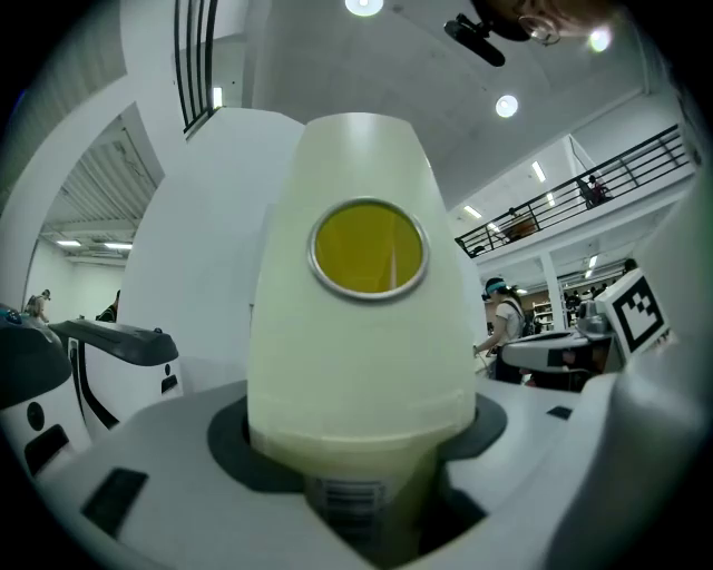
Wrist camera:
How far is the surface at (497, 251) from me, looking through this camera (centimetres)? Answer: 360.6 cm
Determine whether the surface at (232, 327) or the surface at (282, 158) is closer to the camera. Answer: the surface at (232, 327)
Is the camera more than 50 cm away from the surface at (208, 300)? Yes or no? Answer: yes
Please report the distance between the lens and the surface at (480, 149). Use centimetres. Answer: 318.2 cm
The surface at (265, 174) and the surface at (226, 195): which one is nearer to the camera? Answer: the surface at (226, 195)
